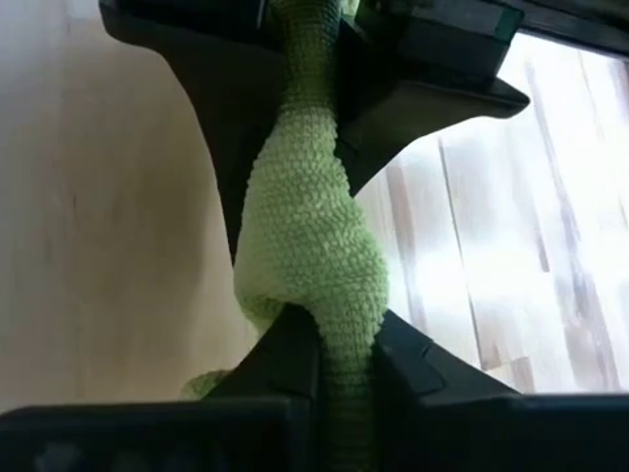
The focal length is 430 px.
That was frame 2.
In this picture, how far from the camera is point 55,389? Around 10.9 centimeters.
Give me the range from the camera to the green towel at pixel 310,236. Depth: 8.5 centimeters.
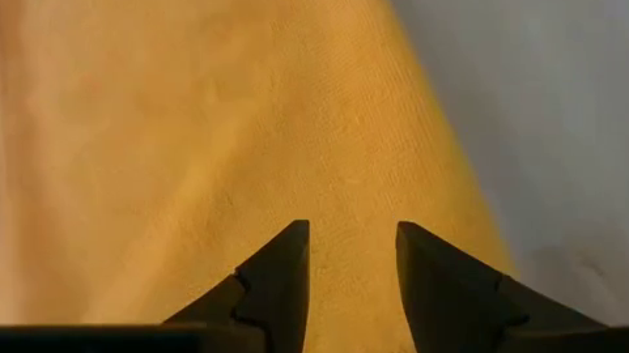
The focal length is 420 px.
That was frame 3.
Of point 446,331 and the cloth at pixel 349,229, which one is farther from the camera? the cloth at pixel 349,229
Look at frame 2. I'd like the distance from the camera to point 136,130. Looks like 13.8 centimeters.
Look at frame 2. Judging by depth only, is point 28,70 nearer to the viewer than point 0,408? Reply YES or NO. NO
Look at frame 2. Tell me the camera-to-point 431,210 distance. Close to 22.0 centimeters.
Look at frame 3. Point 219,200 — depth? Looks like 15.7 centimeters.
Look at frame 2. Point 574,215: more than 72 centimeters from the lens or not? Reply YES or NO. NO
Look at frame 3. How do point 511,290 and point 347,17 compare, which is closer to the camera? Point 511,290, by the look of it.
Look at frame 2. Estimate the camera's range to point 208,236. It's about 14.4 centimeters away.
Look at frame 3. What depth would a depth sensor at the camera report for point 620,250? About 12.7 centimeters from the camera.
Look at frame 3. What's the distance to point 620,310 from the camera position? Maybe 12.4 centimeters.
